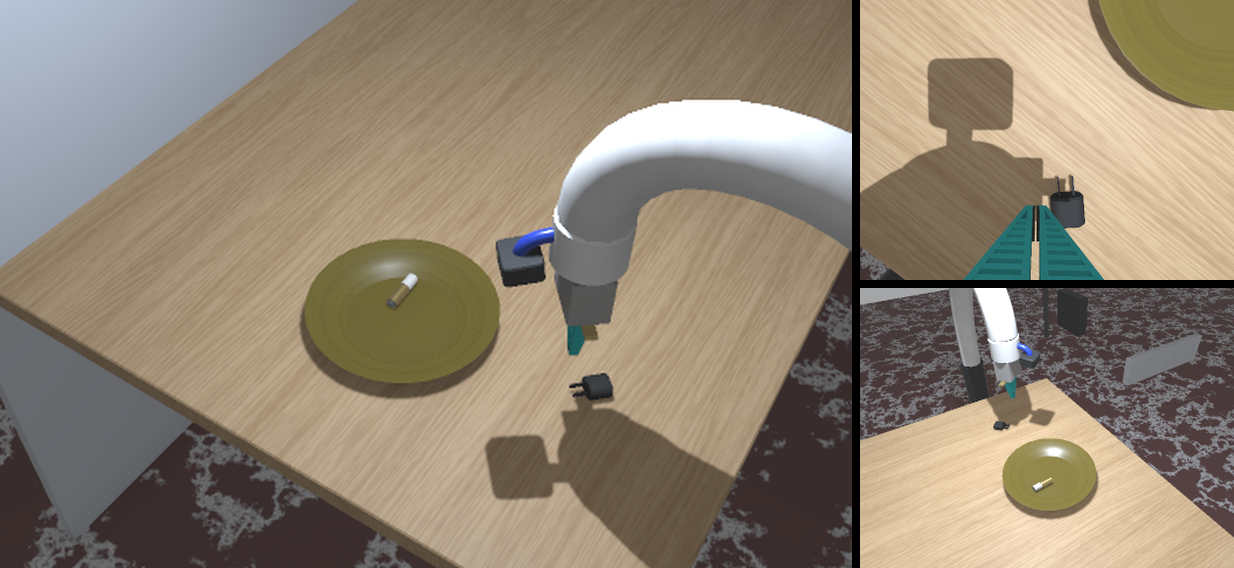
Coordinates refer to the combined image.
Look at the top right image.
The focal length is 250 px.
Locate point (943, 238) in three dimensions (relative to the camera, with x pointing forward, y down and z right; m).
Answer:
(0.245, 0.098, -0.103)

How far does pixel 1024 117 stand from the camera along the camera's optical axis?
0.724 feet

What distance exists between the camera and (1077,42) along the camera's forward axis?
0.208 m

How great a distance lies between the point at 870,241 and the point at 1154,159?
0.288 meters

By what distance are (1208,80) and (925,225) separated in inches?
11.21

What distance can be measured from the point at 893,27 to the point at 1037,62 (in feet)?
0.431

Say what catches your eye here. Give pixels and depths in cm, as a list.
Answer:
- charger [1068,207]: 21.8 cm
- plate [1198,16]: 20.0 cm

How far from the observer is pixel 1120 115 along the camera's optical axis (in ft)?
0.722

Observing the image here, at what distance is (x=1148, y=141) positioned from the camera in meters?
0.225

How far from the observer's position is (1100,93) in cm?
21.6

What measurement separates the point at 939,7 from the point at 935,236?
0.706 ft

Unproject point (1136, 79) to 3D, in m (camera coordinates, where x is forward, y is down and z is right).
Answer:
(0.214, -0.053, 0.077)

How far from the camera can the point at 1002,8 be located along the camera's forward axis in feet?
0.662

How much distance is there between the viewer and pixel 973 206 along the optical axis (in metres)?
0.238

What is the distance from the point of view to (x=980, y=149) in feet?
0.744
